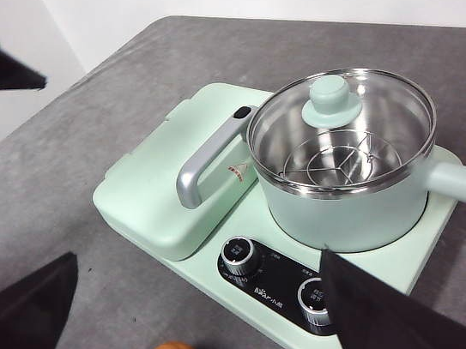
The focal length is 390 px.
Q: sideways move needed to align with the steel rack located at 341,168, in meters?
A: Right 0.139 m
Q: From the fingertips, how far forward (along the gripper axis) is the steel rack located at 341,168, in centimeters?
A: 24.8 cm
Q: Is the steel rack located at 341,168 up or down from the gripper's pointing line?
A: Down
